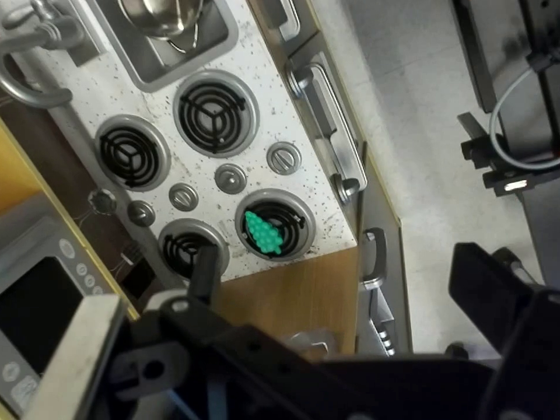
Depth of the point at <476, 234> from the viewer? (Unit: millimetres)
It's about 1266 millimetres away.
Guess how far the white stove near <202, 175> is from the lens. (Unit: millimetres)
Its depth is about 700 millimetres.
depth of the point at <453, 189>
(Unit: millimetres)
Looks like 1214 millimetres.
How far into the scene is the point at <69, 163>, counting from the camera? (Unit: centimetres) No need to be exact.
I'd say 73 centimetres.
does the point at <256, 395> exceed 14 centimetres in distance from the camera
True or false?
False.
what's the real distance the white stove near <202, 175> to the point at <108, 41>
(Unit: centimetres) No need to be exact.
Best guess: 25 centimetres.
